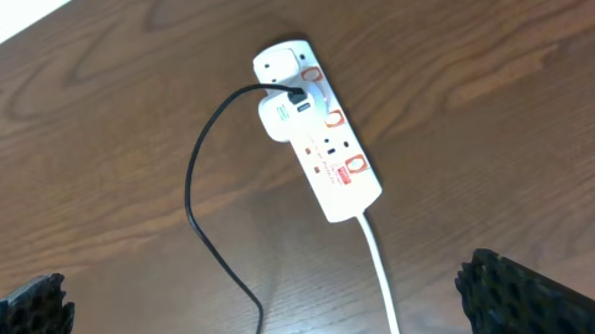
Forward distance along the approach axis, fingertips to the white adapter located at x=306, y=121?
approximately 31.5 cm
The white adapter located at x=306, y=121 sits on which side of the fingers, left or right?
right
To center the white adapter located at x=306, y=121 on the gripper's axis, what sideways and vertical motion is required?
right: 5.6 cm and down: 7.3 cm
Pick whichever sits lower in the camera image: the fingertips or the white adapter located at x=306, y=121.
the fingertips
